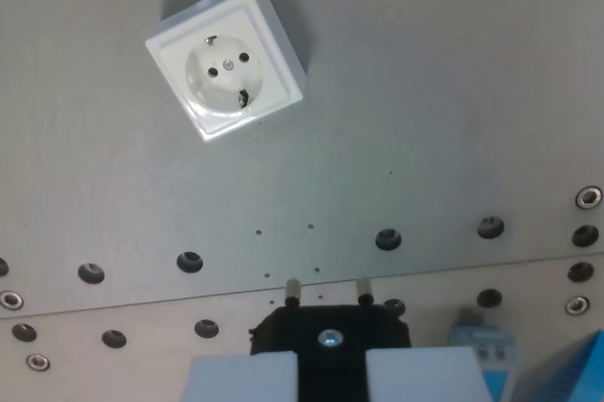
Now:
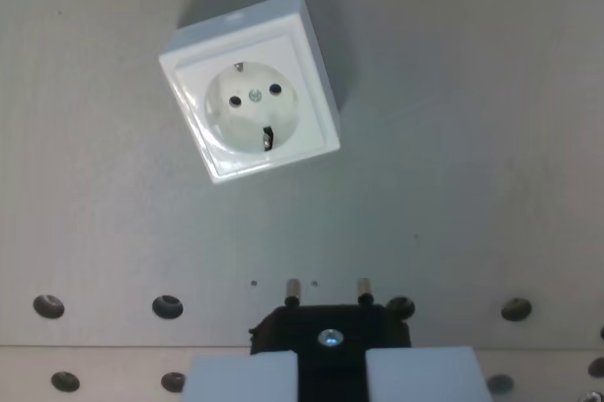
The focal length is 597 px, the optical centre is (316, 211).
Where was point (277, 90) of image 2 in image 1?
[246, 57]
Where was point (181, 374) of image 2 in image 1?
[211, 322]
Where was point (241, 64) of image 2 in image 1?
[210, 38]
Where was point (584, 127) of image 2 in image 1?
[520, 56]
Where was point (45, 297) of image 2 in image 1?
[87, 265]
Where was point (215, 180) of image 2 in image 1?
[206, 140]
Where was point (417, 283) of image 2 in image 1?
[400, 215]
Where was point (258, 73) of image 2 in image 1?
[228, 45]
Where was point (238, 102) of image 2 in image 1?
[215, 73]
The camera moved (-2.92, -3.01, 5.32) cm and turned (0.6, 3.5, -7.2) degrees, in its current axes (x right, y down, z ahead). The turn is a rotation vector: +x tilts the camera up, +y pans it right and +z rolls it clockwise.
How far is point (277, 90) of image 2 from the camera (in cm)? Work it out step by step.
Match in image 1: (246, 57)
Lens distortion: small
With the camera's turn undone = (246, 57) rotated by (-0.6, -3.5, 7.2) degrees = (229, 53)
Parallax in x = 229 - 277 = -48 px
Pixels from centre = 229 - 316 = -87 px
Depth = (focal length * move right - pixels from centre * move ahead) / parallax = (597 * (-2.92) - (-87) * 5.32) / (-48) = (-1743.24 - (-462.84)) / (-48) = -1280.4 / (-48) = 26.7 cm
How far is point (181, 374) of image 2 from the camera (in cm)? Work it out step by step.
Match in image 1: (211, 322)
Lens distortion: small
With the camera's turn undone = (211, 322) rotated by (-0.6, -3.5, 7.2) degrees = (159, 313)
Parallax in y = 313 - 374 = -61 px
Pixels from centre = 313 - 211 = 102 px
Depth = (focal length * move down - pixels from centre * move ahead) / parallax = (597 * (-3.01) - 102 * 5.32) / (-61) = (-1796.97 - 542.64) / (-61) = -2339.61 / (-61) = 38.4 cm
